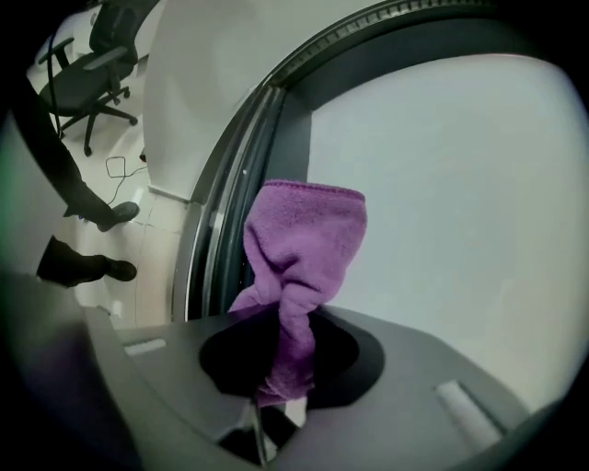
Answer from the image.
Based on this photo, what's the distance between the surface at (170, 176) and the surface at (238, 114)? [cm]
53.7
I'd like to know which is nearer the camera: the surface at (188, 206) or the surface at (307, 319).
surface at (307, 319)
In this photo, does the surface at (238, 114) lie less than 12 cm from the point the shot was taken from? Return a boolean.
False
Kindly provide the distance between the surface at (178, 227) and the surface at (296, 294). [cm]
104.9
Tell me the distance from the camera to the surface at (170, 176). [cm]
51.6
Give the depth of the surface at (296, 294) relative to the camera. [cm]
9.2
